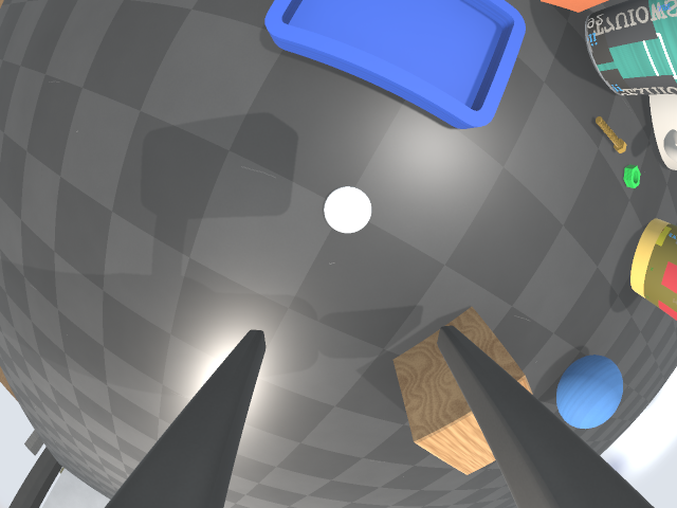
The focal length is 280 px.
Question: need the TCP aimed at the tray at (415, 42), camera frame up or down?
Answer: Up.

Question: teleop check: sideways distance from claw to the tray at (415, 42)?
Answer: 0.024 m right.

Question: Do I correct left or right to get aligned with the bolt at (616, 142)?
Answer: Right.

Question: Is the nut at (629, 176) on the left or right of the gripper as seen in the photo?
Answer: Right.

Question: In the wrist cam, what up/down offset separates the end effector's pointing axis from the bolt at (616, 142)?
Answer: 0.098 m up.

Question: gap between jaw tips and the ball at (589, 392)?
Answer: 0.168 m.

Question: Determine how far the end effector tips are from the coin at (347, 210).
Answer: 0.052 m.

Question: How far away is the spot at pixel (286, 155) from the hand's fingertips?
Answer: 0.078 m.

